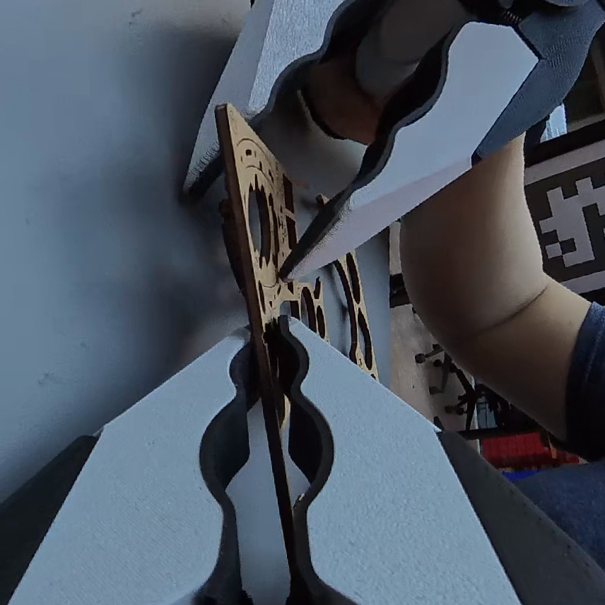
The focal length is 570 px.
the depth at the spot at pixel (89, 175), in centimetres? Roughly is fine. about 13 cm
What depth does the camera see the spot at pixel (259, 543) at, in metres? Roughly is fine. about 0.16 m
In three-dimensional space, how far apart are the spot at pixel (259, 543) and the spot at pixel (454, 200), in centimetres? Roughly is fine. about 26 cm
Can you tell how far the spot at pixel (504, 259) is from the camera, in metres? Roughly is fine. about 0.38 m
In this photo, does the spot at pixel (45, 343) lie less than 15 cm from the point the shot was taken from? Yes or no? yes
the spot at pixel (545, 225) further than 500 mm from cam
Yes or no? yes
